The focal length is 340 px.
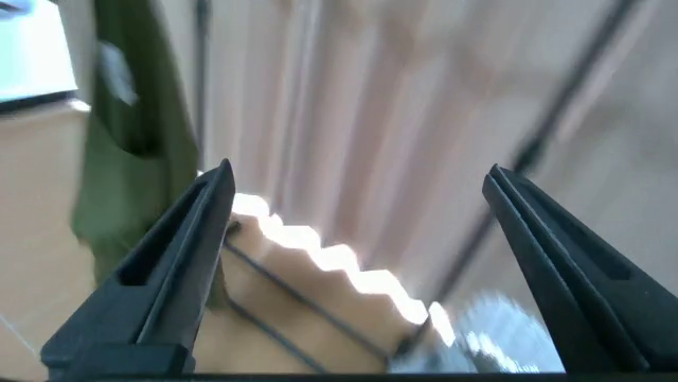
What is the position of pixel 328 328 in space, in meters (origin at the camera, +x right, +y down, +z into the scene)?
(-0.021, 0.417, 1.062)

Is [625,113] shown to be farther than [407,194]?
No

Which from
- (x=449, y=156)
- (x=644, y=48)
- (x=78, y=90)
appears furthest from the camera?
(x=78, y=90)

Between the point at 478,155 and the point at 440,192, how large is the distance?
0.502 feet

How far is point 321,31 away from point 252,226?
76.1 cm

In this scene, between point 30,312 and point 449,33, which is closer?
point 449,33

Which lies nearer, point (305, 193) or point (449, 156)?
point (449, 156)

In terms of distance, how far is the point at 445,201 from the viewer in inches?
37.97

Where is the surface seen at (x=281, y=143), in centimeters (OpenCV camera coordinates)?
(-17.2, -15.7, 108.6)

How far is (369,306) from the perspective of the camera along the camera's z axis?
3.749 feet

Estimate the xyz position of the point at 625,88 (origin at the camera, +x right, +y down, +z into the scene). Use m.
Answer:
(0.573, -0.208, 0.664)

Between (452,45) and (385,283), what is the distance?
0.799 m

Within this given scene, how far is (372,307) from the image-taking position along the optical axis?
45.04 inches

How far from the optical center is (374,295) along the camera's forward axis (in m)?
1.177

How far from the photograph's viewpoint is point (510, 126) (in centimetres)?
78.6

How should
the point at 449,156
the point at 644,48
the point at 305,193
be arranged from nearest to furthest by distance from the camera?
the point at 644,48 < the point at 449,156 < the point at 305,193

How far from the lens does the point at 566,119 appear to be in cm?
73.4

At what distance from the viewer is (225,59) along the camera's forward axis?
974 mm

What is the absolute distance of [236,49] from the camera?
0.934 metres

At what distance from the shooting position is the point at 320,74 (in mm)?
904

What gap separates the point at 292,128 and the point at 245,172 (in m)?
0.289

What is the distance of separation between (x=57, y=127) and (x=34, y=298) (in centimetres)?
89.9

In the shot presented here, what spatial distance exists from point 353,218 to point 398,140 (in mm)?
334
